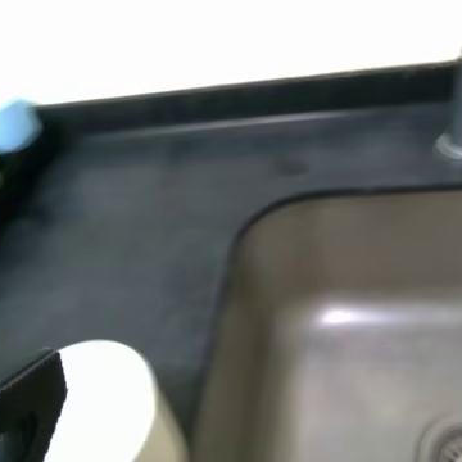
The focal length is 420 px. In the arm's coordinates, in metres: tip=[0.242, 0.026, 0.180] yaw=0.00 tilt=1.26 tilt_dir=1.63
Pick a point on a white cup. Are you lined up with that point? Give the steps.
White cup: at (111, 401)
Going straight down, the gripper lands: below the picture
Gap right in the picture ≈ -0.091 m
Gap up in the picture ≈ 0.031 m
Picture right, in the arm's axes = (cos(yaw), sin(yaw)) = (cos(0.00), sin(0.00)) = (1.000, 0.000)
Picture up, in the arm's axes = (-sin(yaw), cos(yaw)) = (0.000, 1.000)
Move = gap right × picture right + gap up × picture up = -0.091 × (1.000, 0.000) + 0.031 × (0.000, 1.000) = (-0.091, 0.031) m
Target = tip + move = (0.242, 0.026) + (-0.091, 0.031) = (0.151, 0.057) m
Distance to move = √((-0.091)² + 0.031²) = 0.096 m
Lined up (within 0.02 m)? 0.096 ≥ 0.02, so no
